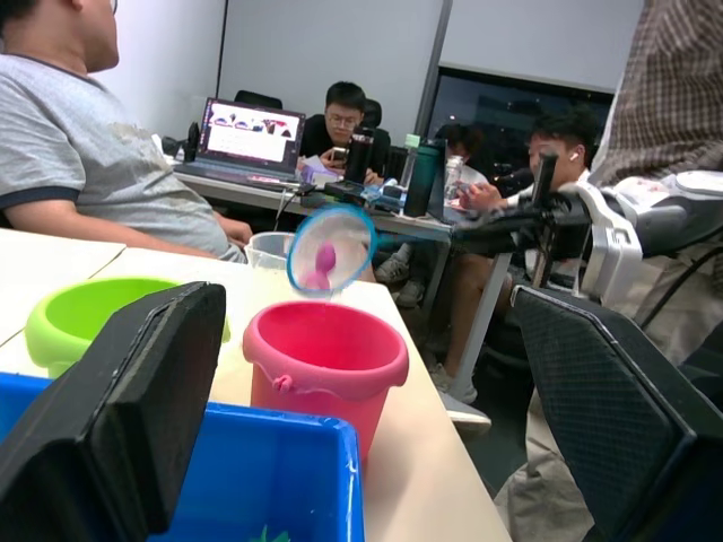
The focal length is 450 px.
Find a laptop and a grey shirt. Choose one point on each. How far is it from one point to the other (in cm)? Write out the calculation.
Laptop: at (250, 143), depth ≈ 153.0 cm
Grey shirt: at (73, 146), depth ≈ 80.9 cm
Difference in the image plane ≈ 25.6 cm
Depth difference = 153.0 - 80.9 = 72.1 cm
Straight-line distance = sqrt(difference in the image plane^2 + depth difference^2) = sqrt(25.6^2 + 72.1^2) = 76.5 cm
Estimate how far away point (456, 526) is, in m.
0.30
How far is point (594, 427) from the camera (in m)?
0.07
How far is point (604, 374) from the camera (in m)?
0.07
